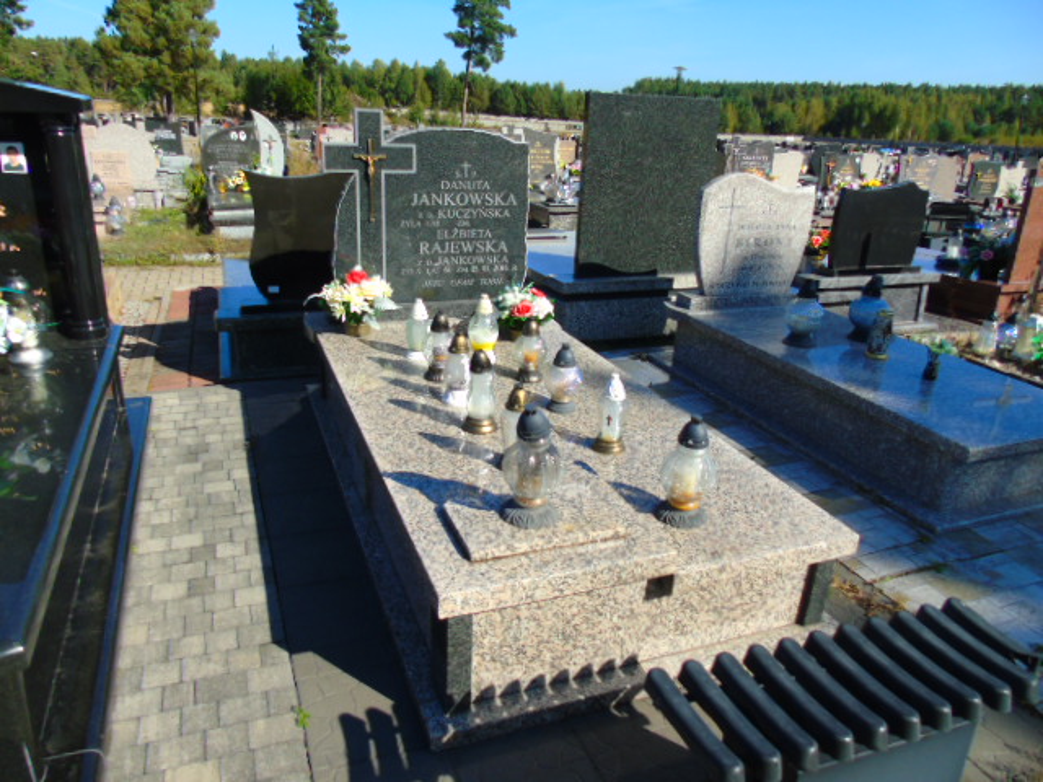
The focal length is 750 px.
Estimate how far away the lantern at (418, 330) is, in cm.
325.5
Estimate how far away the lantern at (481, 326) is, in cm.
335.0
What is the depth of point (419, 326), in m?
3.202
